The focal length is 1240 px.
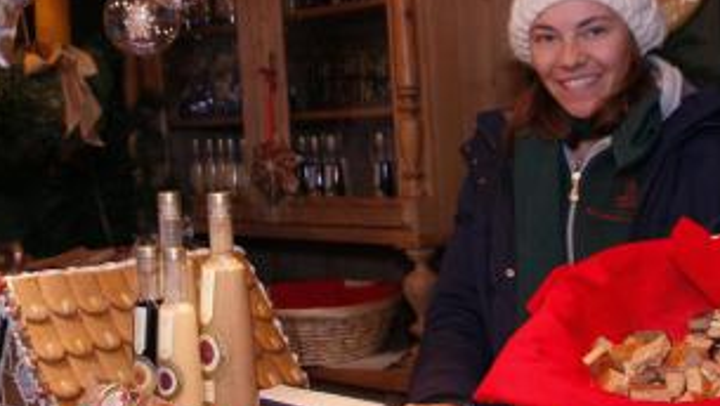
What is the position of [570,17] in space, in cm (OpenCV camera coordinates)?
(37, -32, 216)

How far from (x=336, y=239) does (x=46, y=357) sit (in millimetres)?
2130

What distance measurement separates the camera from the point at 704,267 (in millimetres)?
1386

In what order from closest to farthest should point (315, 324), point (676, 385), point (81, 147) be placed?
1. point (676, 385)
2. point (315, 324)
3. point (81, 147)

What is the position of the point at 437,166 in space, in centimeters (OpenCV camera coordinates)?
(22, -10, 355)

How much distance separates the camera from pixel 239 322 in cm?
158

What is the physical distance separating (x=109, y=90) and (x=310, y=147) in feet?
2.26

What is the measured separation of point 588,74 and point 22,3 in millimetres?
935

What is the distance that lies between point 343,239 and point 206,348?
7.41ft

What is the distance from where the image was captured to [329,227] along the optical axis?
3856mm

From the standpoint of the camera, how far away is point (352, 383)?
12.1ft

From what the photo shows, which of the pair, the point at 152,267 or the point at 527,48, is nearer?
the point at 152,267

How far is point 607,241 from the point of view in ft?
7.11

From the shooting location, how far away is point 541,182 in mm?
2220

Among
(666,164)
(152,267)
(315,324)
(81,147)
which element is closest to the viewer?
(152,267)

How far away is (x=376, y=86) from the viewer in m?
3.72

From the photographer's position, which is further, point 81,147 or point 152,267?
point 81,147

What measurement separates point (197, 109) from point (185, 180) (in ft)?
0.91

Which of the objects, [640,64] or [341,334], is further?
[341,334]

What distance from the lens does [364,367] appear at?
368cm

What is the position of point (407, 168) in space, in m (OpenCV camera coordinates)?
(0.14, -0.10, 3.56)

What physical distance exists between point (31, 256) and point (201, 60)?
0.92 meters

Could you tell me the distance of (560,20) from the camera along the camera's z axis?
2.17m
